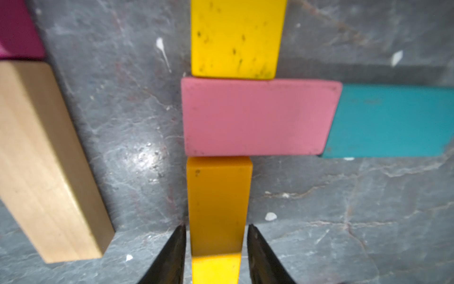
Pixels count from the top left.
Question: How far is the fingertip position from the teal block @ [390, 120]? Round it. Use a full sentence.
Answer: From the fingertips, the distance to the teal block @ [390, 120] comes to 4 inches.

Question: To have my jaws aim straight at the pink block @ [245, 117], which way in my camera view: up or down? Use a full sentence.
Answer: To point straight at the pink block @ [245, 117], the robot's hand shifts in its camera picture up.

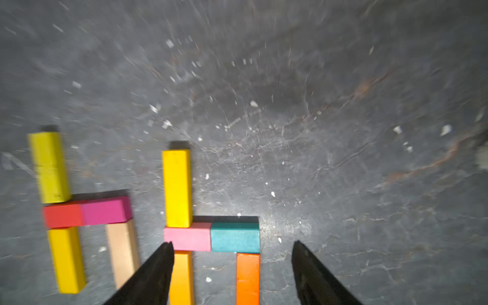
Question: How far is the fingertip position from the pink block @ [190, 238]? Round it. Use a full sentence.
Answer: From the fingertips, the distance to the pink block @ [190, 238] comes to 5 inches.

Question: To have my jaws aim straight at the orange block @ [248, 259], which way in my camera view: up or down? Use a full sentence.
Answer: To point straight at the orange block @ [248, 259], the robot's hand shifts in its camera picture down.

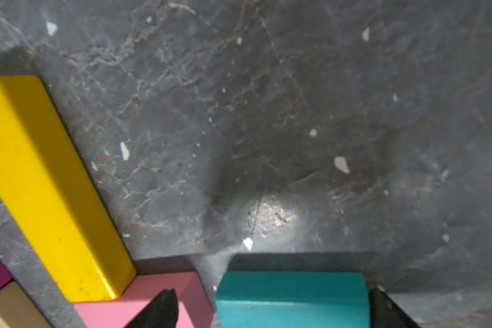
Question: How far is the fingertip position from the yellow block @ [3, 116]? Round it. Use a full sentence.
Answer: From the fingertips, the distance to the yellow block @ [3, 116] comes to 5 inches.

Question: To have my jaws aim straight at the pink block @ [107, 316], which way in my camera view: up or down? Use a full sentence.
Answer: To point straight at the pink block @ [107, 316], the robot's hand shifts in its camera picture down.

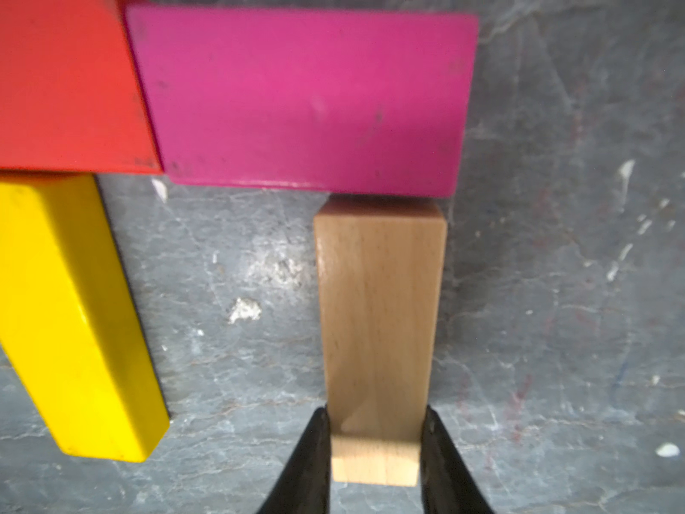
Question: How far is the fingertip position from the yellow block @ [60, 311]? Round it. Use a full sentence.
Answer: From the fingertips, the distance to the yellow block @ [60, 311] comes to 4 inches.

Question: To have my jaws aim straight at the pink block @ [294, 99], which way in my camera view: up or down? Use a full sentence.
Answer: To point straight at the pink block @ [294, 99], the robot's hand shifts in its camera picture up.

